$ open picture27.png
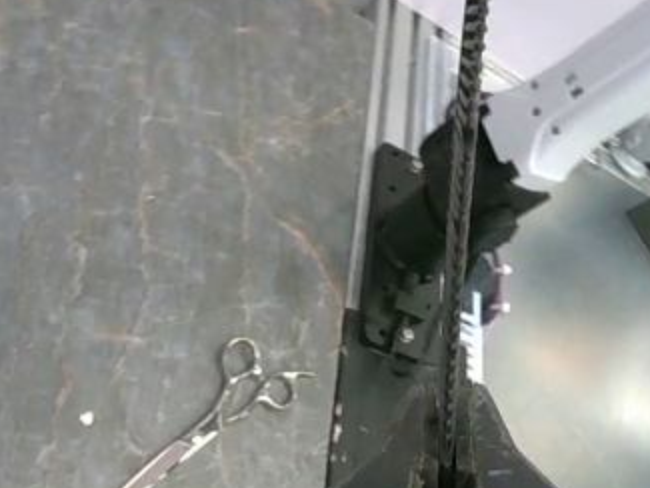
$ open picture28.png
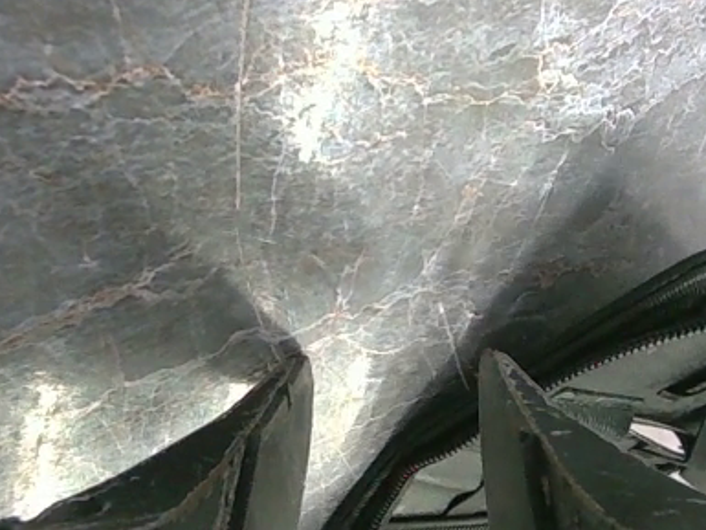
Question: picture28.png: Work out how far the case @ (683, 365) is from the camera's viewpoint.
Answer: 7.9 inches.

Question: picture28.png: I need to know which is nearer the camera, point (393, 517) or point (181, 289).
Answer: Point (181, 289).

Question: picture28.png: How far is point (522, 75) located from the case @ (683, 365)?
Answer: 4.4 inches.

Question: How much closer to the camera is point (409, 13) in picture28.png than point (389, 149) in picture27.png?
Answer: 22.6 inches.

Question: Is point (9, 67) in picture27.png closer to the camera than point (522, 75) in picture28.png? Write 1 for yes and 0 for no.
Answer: 0

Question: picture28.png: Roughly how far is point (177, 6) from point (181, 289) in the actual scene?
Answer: 1.8 inches.

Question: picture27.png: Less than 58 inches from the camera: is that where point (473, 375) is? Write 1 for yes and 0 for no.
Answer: 1

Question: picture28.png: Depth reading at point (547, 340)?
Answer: 8.2 inches.

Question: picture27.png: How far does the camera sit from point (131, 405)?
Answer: 18.3 inches.

